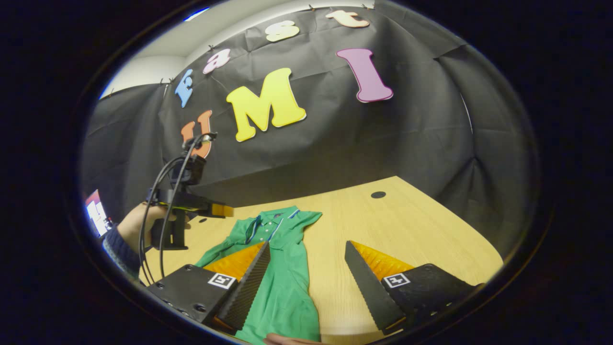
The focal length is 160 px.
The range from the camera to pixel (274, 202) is 68.8 cm.
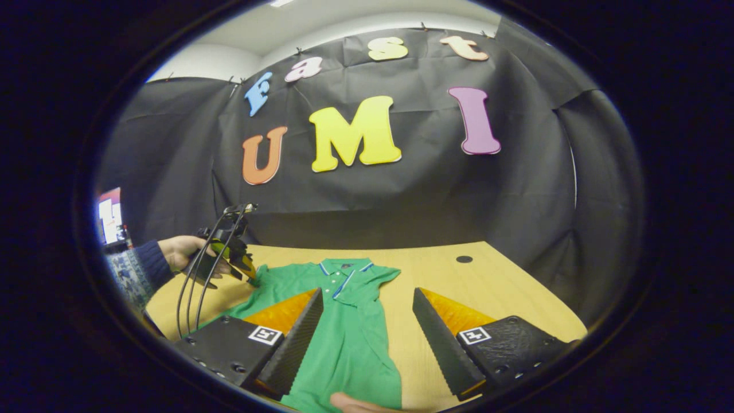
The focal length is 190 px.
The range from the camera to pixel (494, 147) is 48.4 cm.
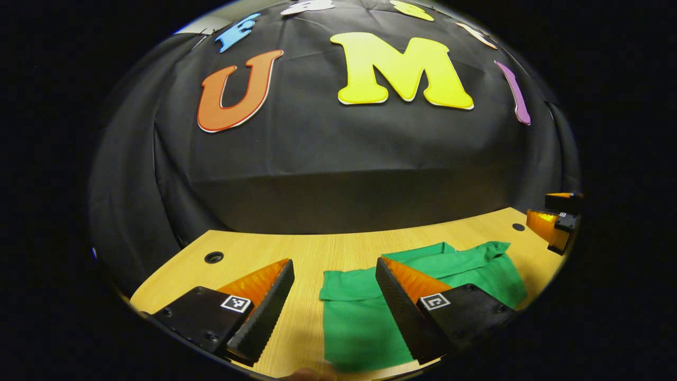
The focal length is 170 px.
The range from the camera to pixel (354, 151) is 33.2 cm.
